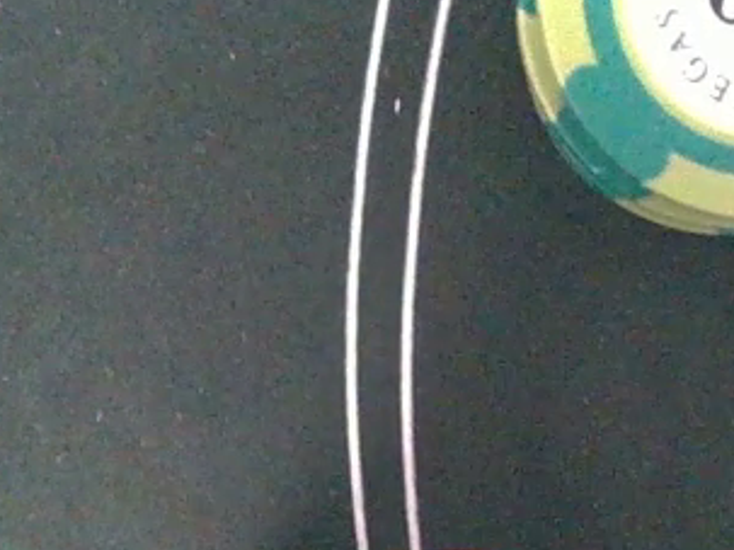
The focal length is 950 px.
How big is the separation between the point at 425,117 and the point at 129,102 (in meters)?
0.029

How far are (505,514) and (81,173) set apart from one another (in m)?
0.055

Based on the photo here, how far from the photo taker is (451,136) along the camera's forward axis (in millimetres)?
93

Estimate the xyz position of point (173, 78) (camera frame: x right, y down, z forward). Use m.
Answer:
(-0.019, -0.019, 0.095)

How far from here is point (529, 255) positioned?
94 millimetres

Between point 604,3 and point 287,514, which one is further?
point 287,514

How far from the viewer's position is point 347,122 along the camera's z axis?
0.094 meters

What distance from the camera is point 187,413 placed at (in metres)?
0.099

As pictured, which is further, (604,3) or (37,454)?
(37,454)

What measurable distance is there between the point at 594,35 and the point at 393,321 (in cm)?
3.4

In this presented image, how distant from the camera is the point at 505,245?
0.309ft

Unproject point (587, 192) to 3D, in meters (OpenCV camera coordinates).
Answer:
(0.022, -0.008, 0.093)

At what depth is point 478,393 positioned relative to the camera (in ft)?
0.316

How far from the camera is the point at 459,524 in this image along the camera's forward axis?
98 millimetres

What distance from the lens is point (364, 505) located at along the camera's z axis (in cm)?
9.9

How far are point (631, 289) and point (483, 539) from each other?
0.030 m

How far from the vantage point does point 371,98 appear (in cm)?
9.4

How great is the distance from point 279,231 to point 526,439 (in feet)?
0.108

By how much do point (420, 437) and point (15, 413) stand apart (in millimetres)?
42

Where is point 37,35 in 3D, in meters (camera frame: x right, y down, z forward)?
(-0.032, -0.023, 0.095)
